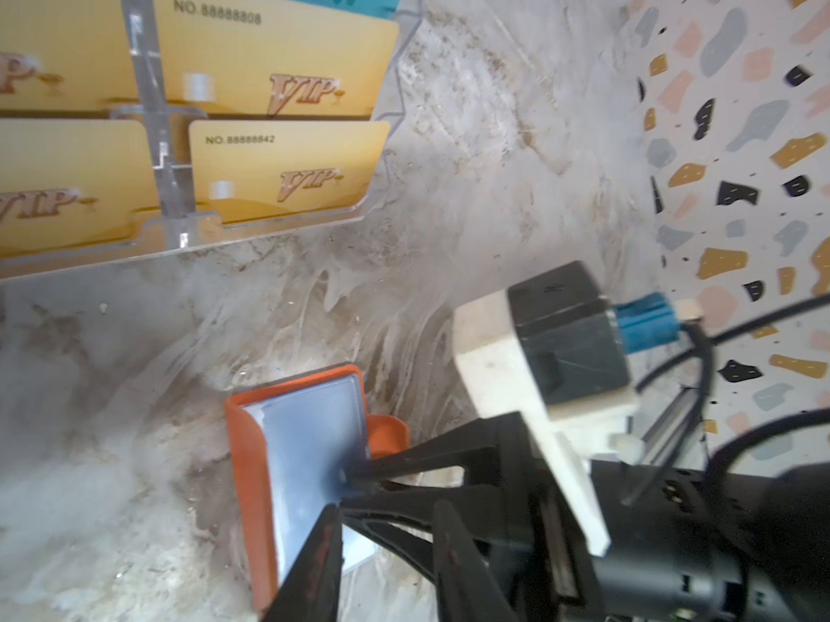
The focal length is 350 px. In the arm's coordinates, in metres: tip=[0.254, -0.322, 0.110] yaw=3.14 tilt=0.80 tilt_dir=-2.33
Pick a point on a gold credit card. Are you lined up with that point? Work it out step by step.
Gold credit card: at (271, 169)
Spot straight below the gripper: (275, 455)
Error right in the image ≈ -0.013 m
Error up in the image ≈ 0.116 m
Image right, in the arm's axes = (cos(yaw), sin(yaw)) = (cos(3.14), sin(3.14)) = (-1.000, 0.002)
Image up, in the arm's axes = (-sin(yaw), cos(yaw)) = (-0.002, -1.000)
Move = error right · image right + error up · image up = -0.013 · (-1.000, 0.002) + 0.116 · (-0.002, -1.000) = (0.013, -0.116) m
Goal = tip + move = (0.254, -0.322) + (0.013, -0.116) = (0.267, -0.438) m
Distance to move = √(0.013² + (-0.116)²) = 0.117 m
Lined up (within 0.02 m)? 0.117 ≥ 0.02, so no
